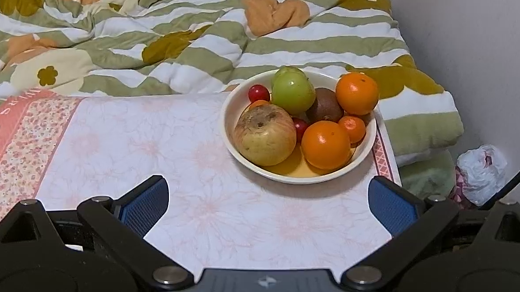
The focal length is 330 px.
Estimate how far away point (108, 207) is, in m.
0.091
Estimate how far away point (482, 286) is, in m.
0.045
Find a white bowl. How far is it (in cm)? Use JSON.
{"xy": [238, 101], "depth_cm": 45.6}
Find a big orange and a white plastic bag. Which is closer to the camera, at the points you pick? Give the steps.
Big orange: at (326, 141), depth ≈ 37.0 cm
White plastic bag: at (483, 165), depth ≈ 69.0 cm
Depths: 37.0 < 69.0
Answer: big orange
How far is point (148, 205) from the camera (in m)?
0.109
